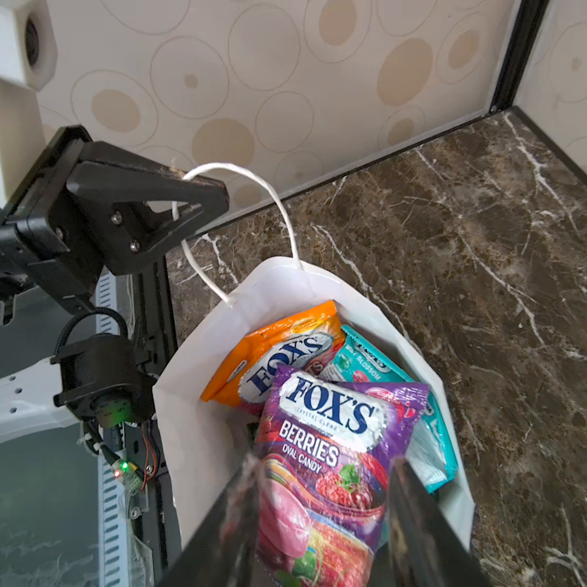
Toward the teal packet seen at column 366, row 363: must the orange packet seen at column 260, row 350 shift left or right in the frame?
Right
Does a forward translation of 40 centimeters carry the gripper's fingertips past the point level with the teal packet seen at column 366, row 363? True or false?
True
